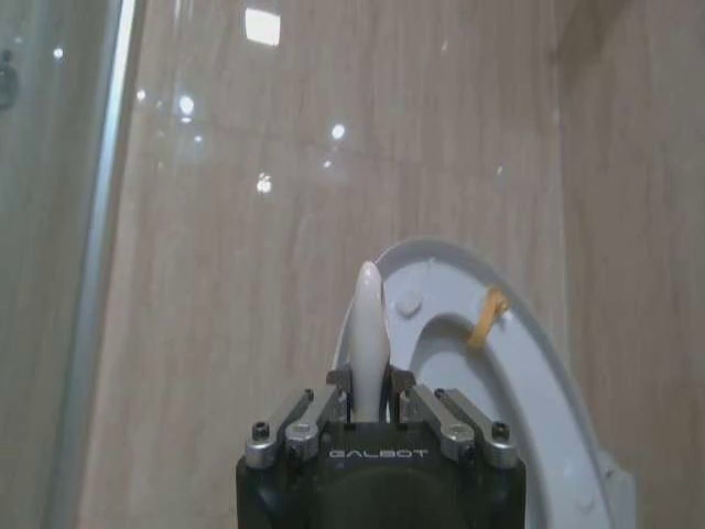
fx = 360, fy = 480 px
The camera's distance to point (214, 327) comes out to 71.8 centimeters.
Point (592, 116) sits 93.7 centimeters from the camera.
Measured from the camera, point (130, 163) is 73.5 centimeters away.
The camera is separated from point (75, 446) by 61.6 centimeters.
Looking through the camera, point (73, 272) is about 63.1 centimeters away.
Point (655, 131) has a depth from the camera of 77.4 centimeters.
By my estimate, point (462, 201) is 88.0 centimeters from the camera.
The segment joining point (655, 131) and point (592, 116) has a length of 18.3 centimeters.
